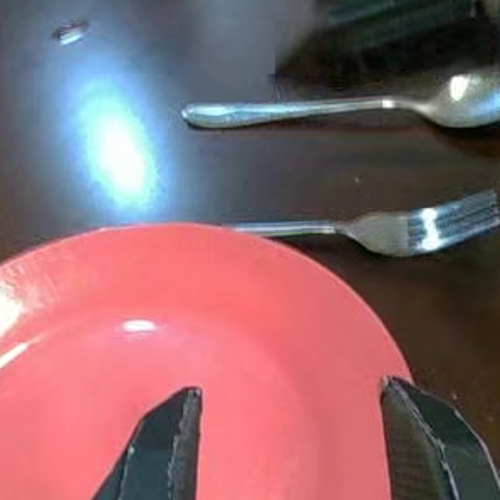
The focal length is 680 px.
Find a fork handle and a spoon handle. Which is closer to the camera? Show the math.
Fork handle: pixel (291, 227), depth ≈ 30.4 cm
Spoon handle: pixel (205, 114), depth ≈ 37.7 cm
Depths: 30.4 < 37.7
Answer: fork handle
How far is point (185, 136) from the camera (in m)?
0.371
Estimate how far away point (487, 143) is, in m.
0.320
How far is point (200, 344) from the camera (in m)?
0.265
